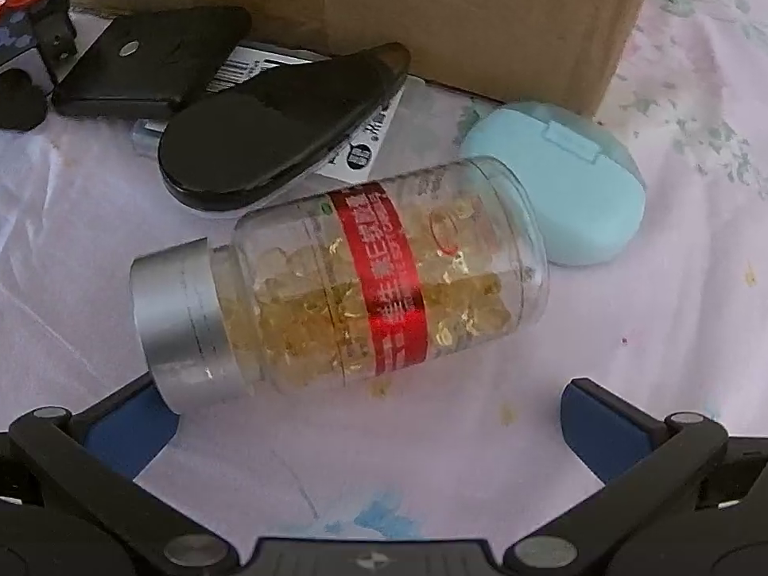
[INFO] the container located at (358, 284) width (real): 1.7 in
[INFO] the pale blue round case located at (579, 175) depth from viewpoint: 6.4 in
[INFO] physical length of the container located at (358, 284): 3.5 in
